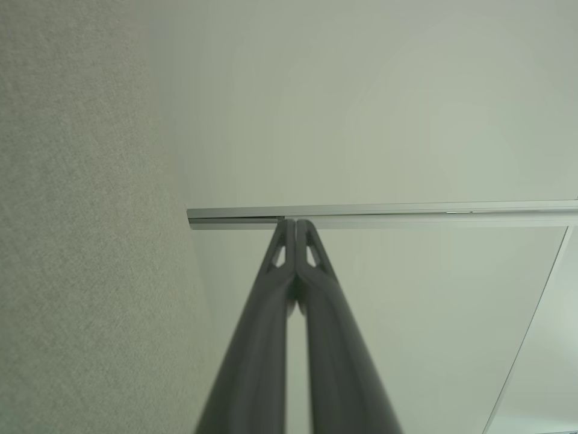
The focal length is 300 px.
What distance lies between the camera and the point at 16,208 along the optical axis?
164 millimetres

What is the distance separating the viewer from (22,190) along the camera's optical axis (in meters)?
0.168

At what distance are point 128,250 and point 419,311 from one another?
81.6 cm

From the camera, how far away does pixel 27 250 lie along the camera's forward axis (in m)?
0.171

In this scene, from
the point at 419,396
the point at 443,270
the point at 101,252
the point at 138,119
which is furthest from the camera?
the point at 419,396

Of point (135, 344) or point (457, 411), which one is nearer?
point (135, 344)

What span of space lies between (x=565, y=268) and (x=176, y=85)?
1.043 metres

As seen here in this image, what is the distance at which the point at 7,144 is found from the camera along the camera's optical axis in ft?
0.523

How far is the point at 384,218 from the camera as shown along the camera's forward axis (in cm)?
72.1

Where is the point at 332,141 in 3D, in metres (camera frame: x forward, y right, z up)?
(0.648, 0.097, 0.168)

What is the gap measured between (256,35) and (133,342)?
22.03 inches

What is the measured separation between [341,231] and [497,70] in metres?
0.479

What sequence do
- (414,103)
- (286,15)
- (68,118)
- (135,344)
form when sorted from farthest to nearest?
(414,103) → (286,15) → (135,344) → (68,118)

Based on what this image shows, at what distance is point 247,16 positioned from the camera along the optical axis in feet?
1.814

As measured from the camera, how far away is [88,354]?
213 mm

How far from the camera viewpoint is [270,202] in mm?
719

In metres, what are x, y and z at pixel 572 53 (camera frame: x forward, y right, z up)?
(0.531, 0.572, 0.330)

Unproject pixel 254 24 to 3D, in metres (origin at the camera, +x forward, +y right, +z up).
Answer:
(0.558, -0.067, 0.374)

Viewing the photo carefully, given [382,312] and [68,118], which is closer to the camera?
[68,118]

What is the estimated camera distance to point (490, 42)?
0.539 metres

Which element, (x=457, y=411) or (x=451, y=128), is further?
(x=457, y=411)

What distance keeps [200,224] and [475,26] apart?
722 mm

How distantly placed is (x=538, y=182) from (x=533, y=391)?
0.720 meters
